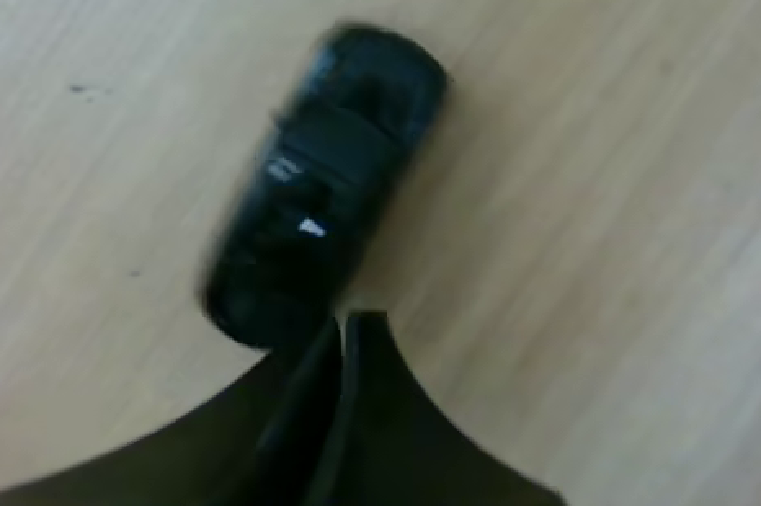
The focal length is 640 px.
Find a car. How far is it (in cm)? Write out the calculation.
Location: (324, 186)
Edges: (235, 338), (402, 37)
Apparent size = sqrt((402 - 235)^2 + (338 - 37)^2) = 344 px
Real size: about 6.9 cm
Distance = focal length * real size / apparent size = 640 * 6.9 / 344 = 12.8 cm
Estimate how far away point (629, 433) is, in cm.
13.1
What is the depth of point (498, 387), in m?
0.134
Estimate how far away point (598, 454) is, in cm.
13.2
